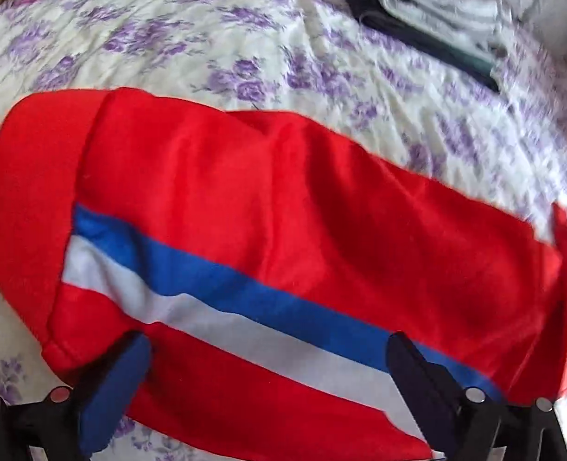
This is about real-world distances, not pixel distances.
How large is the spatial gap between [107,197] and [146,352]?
0.06 metres

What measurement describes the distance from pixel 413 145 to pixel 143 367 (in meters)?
0.23

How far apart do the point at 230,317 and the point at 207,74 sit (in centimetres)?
15.3

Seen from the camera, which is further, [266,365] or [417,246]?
[417,246]

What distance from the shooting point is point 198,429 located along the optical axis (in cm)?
8.8

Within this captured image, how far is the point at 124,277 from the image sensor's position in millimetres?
80

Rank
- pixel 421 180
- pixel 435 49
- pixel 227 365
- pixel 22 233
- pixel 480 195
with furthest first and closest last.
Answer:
pixel 435 49, pixel 480 195, pixel 421 180, pixel 227 365, pixel 22 233

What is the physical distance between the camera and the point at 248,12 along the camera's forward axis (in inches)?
8.23

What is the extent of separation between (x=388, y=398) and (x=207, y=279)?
0.312 feet

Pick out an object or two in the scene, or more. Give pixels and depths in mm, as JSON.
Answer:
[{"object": "flowered bedspread", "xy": [187, 48], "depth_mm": 172}]

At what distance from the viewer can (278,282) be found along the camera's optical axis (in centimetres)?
10.9

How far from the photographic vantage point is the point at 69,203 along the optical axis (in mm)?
70

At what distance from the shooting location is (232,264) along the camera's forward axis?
10.0cm

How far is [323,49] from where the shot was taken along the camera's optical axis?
230 mm

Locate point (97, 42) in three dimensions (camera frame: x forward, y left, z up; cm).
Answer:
(16.4, 15.3, 16.7)

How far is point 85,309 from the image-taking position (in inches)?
2.84

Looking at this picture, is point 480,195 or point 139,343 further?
point 480,195

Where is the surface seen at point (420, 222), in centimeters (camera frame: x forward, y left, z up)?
(12.4, -6.5, 0.5)
